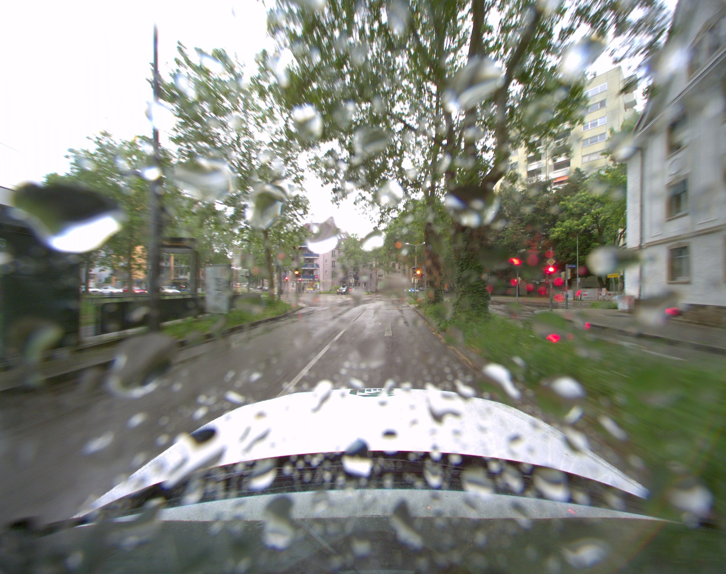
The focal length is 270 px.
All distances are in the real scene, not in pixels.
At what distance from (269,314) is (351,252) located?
186 ft

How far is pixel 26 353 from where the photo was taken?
4.85 meters

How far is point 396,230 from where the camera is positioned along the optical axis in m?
47.9

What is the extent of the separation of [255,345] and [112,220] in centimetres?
2714

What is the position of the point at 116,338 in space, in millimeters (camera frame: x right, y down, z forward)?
(-6187, 1296, 6687)

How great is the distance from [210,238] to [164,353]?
185 ft

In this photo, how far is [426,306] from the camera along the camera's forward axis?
17.2m

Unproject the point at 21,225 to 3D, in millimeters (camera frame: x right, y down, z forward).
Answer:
(-6071, -1030, 4759)

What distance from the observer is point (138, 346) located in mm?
6477

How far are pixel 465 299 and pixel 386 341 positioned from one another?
135 inches

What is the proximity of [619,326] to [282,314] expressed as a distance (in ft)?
48.5

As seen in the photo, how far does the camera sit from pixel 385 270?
77.3 m

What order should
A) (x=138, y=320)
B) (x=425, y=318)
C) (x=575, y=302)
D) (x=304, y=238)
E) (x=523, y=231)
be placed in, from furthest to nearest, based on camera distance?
(x=523, y=231) → (x=575, y=302) → (x=304, y=238) → (x=425, y=318) → (x=138, y=320)

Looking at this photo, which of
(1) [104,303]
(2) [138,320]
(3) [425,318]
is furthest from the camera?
(3) [425,318]

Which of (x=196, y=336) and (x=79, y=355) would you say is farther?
(x=196, y=336)

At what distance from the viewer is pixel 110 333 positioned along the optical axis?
261 inches

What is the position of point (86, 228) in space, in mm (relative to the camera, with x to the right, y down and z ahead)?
(-6083, -1223, 5869)

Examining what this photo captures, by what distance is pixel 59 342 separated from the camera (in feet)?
17.7

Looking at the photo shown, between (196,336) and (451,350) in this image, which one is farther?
(196,336)

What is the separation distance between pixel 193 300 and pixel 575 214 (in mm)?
44791

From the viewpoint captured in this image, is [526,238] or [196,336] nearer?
[196,336]

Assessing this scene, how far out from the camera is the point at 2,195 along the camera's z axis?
5.02 meters

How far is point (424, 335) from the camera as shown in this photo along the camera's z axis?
860 cm
